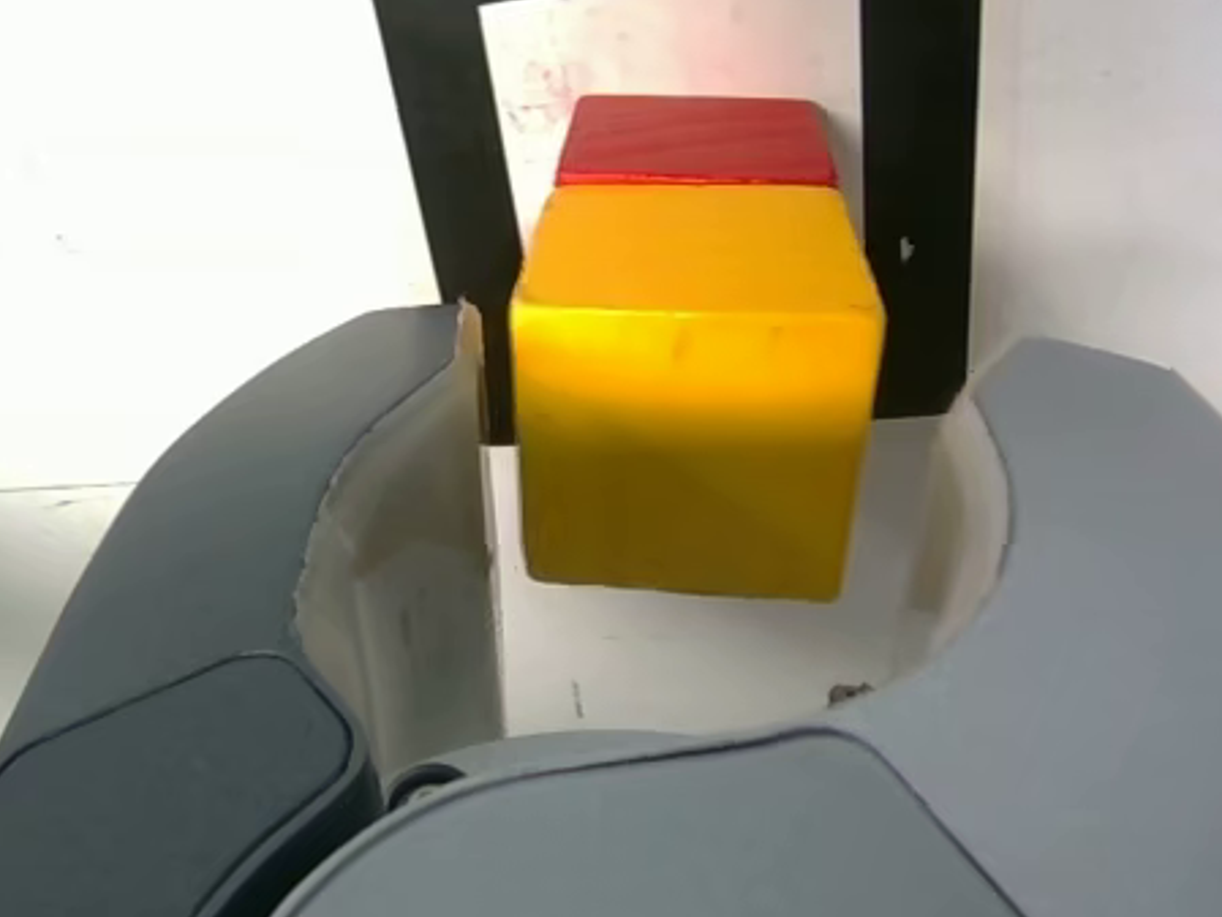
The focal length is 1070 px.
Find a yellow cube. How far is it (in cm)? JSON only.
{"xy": [695, 325], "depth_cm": 11.3}
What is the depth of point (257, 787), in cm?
6.7
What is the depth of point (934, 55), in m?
0.171
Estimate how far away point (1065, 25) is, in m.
0.165
